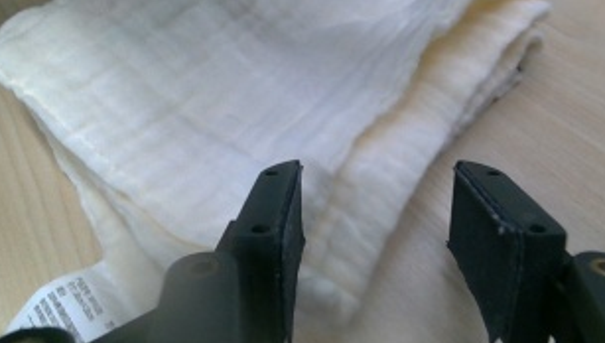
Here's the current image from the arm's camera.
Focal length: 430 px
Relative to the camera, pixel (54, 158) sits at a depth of 0.161 m.
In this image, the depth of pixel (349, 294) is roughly 0.113 m.
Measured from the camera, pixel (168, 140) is 0.132 m away.
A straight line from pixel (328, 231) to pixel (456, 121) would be 0.053 m long.
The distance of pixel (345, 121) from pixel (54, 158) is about 0.112 m.
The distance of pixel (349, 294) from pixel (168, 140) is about 0.070 m.
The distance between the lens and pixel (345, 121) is 0.110 m.
